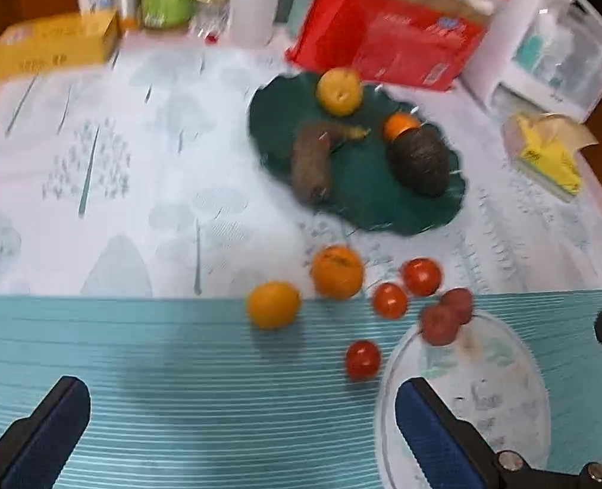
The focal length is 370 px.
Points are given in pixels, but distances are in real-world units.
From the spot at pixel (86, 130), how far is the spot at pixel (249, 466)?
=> About 0.337 m, straight-line.
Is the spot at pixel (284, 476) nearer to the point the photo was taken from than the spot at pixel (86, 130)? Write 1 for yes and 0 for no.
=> 1
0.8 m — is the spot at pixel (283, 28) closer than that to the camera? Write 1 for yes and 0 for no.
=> 1
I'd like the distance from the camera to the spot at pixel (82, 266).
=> Close to 0.235 m.
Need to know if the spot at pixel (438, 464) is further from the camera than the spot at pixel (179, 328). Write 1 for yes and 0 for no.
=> 0
